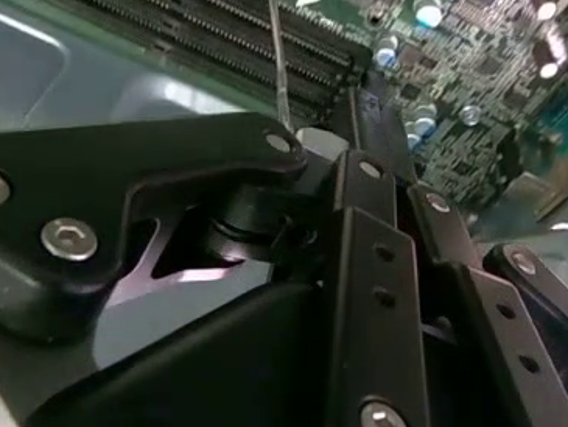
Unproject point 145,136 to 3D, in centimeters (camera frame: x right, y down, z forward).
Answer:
(-2.2, -1.2, 9.8)

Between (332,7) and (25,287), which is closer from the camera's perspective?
(25,287)

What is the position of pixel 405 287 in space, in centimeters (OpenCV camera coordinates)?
(1.7, 1.1, 8.9)

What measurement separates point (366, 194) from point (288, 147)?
17 mm

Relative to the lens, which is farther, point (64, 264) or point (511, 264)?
point (511, 264)

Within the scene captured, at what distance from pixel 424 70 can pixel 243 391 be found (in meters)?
0.167

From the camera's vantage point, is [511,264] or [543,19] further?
[543,19]

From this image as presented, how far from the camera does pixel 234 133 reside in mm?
110

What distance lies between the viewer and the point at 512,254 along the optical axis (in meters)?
0.122

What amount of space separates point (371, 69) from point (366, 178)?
0.101 metres

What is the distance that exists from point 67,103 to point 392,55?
0.110 m

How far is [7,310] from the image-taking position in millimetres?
73

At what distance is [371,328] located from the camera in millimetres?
78

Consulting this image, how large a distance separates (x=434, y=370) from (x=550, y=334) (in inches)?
1.30

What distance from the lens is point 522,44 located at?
0.659 feet

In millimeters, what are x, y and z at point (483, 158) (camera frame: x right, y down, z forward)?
(79, -22, 239)

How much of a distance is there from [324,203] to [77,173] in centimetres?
4.4

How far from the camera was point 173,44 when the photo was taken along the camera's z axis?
22.1 cm

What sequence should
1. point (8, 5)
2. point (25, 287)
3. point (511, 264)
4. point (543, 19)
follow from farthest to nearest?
point (8, 5)
point (543, 19)
point (511, 264)
point (25, 287)

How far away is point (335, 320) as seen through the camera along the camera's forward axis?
78 mm

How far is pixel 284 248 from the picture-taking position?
4.50 inches

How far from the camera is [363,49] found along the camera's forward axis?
21.0 cm

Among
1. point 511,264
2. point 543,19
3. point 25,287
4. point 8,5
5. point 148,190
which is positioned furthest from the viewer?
point 8,5
